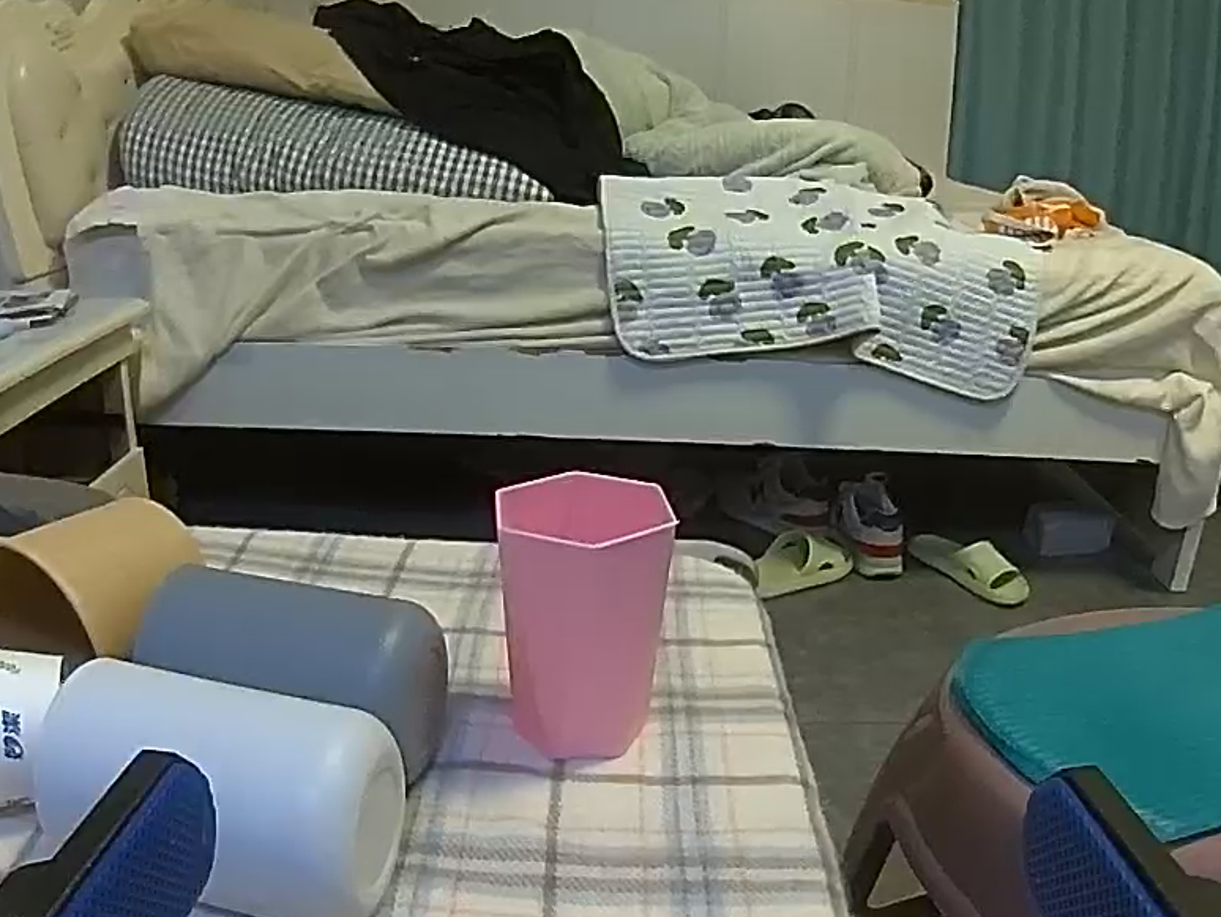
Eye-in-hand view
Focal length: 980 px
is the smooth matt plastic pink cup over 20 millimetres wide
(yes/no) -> yes
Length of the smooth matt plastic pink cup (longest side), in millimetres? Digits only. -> 110
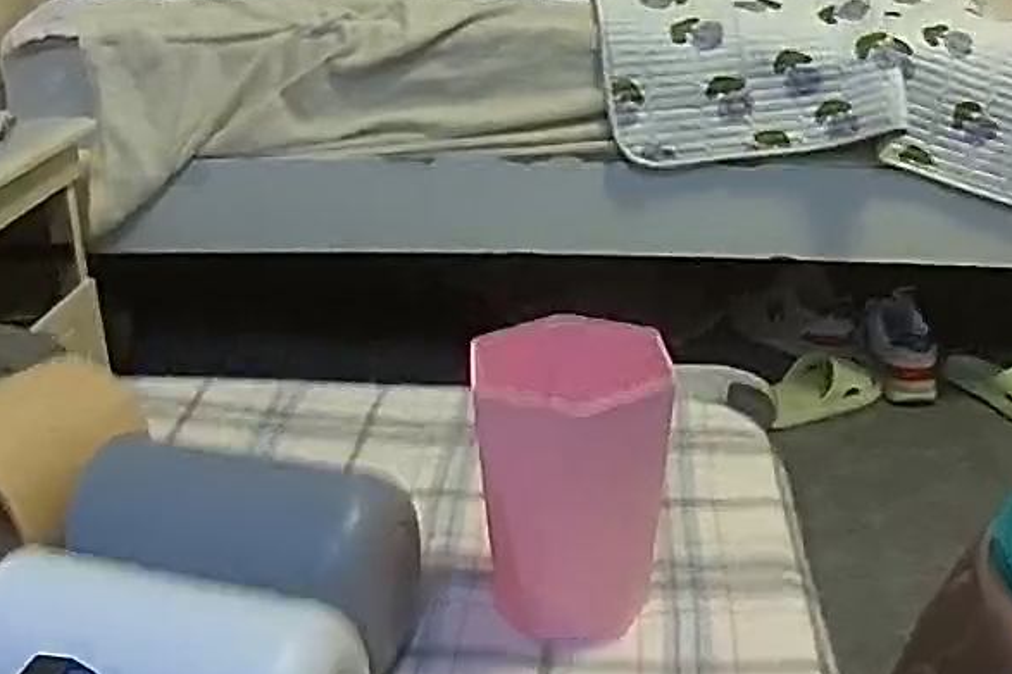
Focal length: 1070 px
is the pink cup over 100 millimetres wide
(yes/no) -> no
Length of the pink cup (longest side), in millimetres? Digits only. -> 110
